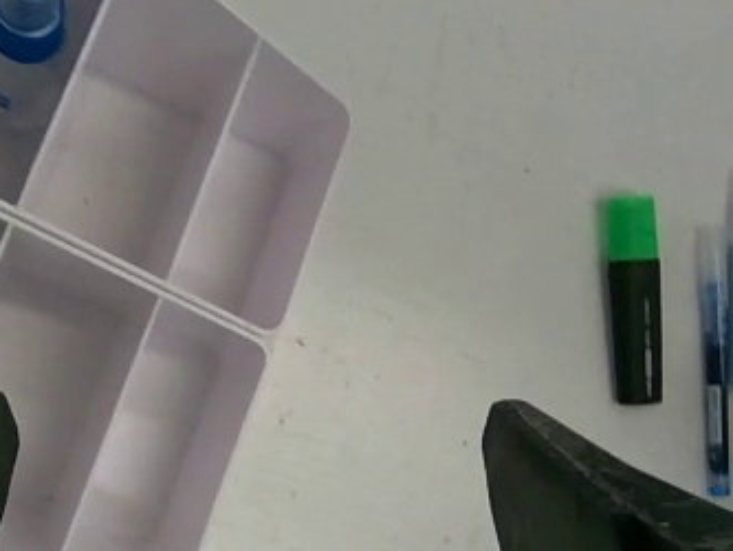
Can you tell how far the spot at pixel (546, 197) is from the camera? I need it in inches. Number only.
17.6
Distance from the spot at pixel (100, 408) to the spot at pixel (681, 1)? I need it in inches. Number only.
15.0
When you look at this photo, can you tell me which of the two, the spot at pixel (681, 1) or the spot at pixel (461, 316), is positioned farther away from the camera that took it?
spot at pixel (681, 1)
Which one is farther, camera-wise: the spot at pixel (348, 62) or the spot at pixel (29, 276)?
spot at pixel (348, 62)
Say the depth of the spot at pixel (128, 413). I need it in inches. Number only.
13.9
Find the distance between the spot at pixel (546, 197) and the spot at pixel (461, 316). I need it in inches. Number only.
3.1
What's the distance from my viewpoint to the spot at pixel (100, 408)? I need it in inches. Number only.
12.1
